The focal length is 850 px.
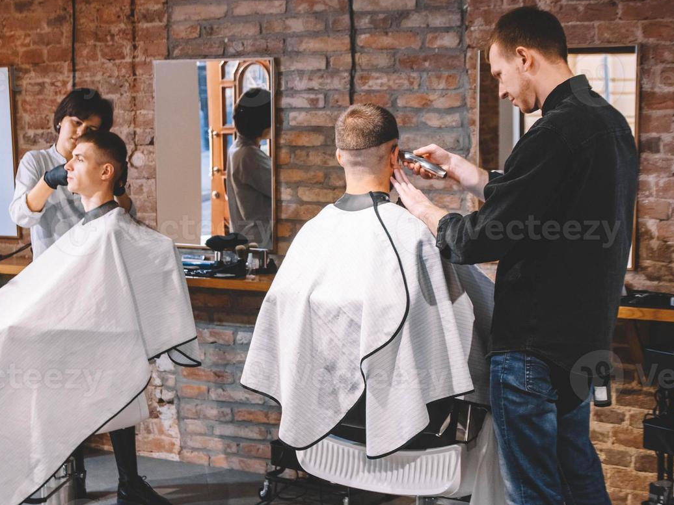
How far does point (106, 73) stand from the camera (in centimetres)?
379

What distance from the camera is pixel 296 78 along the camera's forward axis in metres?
3.50

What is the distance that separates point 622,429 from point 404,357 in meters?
1.38

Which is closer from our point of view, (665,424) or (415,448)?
(415,448)

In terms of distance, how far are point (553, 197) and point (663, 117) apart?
1.28 metres

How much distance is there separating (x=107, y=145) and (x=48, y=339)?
662 mm

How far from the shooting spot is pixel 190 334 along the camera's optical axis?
276cm

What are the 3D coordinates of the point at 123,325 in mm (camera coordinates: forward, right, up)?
(2597, -654, -224)

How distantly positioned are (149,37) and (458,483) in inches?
96.0

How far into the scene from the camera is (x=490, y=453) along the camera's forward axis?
7.18 feet

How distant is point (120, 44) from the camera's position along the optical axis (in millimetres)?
3743

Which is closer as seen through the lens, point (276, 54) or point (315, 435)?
point (315, 435)

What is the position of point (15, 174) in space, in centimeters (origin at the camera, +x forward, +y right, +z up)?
(397, -152, 37)

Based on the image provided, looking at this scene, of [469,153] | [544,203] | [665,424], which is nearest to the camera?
[544,203]

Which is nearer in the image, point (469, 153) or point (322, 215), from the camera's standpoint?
point (322, 215)

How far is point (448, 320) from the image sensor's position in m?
2.21

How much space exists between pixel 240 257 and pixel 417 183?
78 cm

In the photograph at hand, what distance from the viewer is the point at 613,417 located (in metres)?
3.19

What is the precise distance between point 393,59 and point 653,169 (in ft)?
3.45

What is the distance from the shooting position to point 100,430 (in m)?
2.54

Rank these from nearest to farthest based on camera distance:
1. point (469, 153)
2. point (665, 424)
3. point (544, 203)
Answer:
point (544, 203), point (665, 424), point (469, 153)

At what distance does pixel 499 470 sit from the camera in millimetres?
2171

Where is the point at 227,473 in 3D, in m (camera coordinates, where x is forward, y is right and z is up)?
(3.69, -0.48, -0.96)
